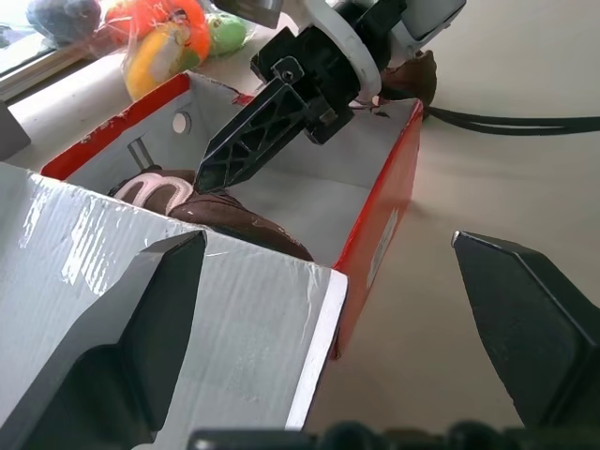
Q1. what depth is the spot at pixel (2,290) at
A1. 18.2 centimeters.

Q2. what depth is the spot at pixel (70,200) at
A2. 18.1 centimeters.

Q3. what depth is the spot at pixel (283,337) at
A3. 13.2 centimeters.

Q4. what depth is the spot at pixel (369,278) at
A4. 22.7 centimeters.

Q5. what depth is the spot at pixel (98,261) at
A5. 16.6 centimeters.

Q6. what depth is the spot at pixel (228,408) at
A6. 13.1 centimeters.

